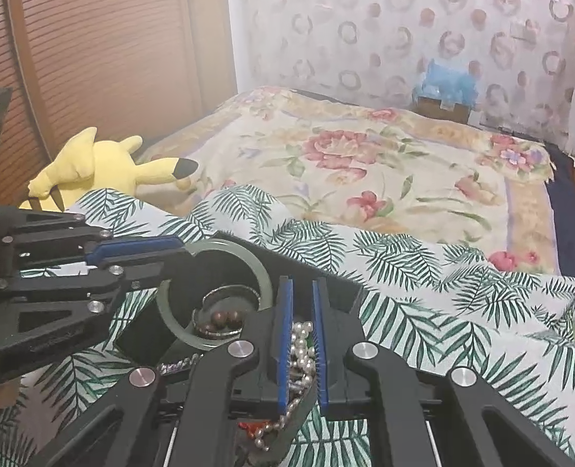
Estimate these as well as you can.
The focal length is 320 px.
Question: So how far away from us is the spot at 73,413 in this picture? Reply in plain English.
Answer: I'd estimate 19.2 cm.

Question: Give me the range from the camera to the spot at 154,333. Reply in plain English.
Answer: The spot at 154,333 sits about 21.3 cm away.

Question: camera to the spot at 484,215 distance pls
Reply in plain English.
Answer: Close to 72.9 cm.

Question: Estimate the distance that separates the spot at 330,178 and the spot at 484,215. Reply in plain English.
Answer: That's roughly 44.9 cm.

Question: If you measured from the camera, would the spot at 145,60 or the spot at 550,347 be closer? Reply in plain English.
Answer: The spot at 550,347 is nearer.

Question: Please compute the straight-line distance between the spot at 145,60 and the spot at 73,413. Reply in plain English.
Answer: Close to 115.5 cm.

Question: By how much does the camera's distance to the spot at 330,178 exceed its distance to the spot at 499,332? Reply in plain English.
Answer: 67.8 cm, approximately.

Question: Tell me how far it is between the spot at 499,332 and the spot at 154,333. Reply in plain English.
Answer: Roughly 27.8 cm.

